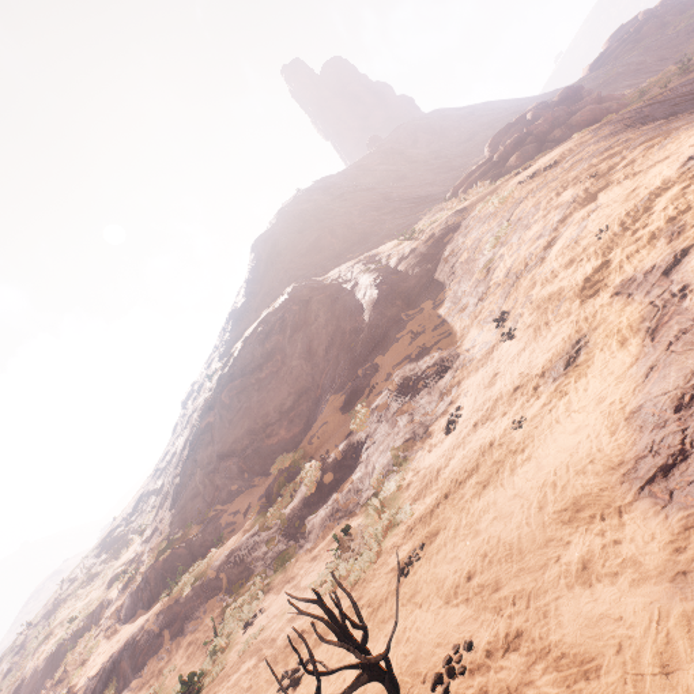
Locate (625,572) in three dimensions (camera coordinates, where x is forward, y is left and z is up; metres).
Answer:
(4.29, -2.67, -2.14)

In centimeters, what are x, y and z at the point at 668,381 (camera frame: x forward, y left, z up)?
(568, -424, -44)

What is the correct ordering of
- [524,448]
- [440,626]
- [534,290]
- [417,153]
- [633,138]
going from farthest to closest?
1. [417,153]
2. [633,138]
3. [534,290]
4. [524,448]
5. [440,626]

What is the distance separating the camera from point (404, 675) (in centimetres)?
579

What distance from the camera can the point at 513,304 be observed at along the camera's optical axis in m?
12.3

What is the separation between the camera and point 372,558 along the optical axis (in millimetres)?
9655

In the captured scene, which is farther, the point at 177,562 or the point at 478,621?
the point at 177,562

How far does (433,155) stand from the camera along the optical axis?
57341 millimetres

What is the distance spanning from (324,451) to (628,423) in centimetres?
1188

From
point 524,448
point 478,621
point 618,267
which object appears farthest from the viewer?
point 618,267

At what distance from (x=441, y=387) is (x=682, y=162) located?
8162 mm

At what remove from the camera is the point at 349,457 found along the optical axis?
589 inches

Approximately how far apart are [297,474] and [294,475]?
0.13 m

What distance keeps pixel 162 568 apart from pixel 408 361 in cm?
1522

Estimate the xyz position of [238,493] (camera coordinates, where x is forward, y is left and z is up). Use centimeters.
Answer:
(2153, 513, -689)

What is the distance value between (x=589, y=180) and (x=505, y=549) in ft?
37.4

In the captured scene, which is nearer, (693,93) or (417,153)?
(693,93)

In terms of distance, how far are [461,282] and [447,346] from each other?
333cm

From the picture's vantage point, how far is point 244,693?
936 centimetres

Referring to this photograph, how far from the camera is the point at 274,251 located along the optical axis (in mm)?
41637

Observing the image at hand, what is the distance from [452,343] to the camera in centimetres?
1424

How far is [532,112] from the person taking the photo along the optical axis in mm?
30773

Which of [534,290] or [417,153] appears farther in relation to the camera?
[417,153]
